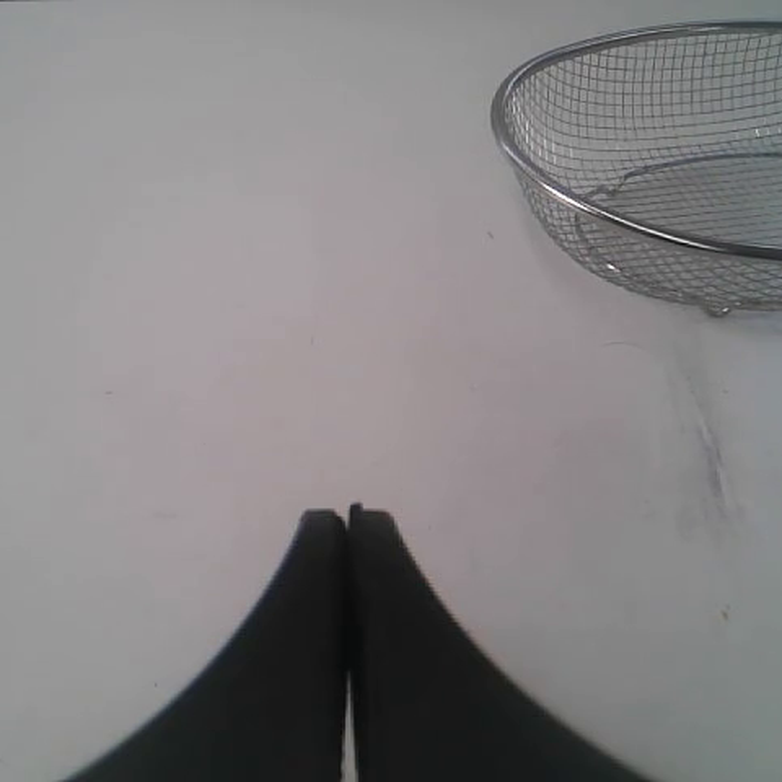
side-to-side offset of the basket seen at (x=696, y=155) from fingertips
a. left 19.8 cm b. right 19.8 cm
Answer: b
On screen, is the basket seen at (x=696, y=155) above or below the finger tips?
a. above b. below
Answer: a
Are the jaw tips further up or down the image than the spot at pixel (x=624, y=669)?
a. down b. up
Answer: b
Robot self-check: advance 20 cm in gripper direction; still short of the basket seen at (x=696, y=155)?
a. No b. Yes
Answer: b
